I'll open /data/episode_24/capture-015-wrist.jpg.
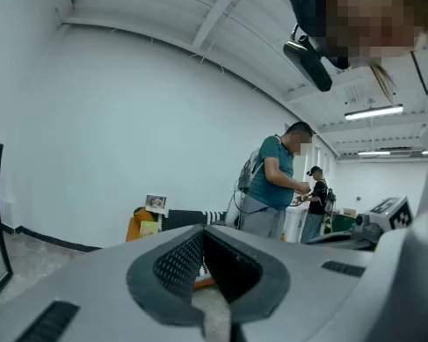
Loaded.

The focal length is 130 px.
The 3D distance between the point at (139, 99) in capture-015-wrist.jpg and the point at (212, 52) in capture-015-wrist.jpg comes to 120 centimetres.
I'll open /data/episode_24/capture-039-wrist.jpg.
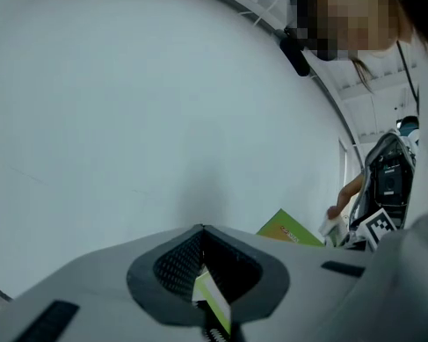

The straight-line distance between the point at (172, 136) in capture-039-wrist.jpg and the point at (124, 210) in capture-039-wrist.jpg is 36 centimetres.
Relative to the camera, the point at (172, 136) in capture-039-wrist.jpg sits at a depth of 53 centimetres.
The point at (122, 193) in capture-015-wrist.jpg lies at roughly 120 centimetres from the camera.
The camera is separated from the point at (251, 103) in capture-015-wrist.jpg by 203 centimetres.
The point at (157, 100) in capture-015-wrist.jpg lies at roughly 132 centimetres from the camera.
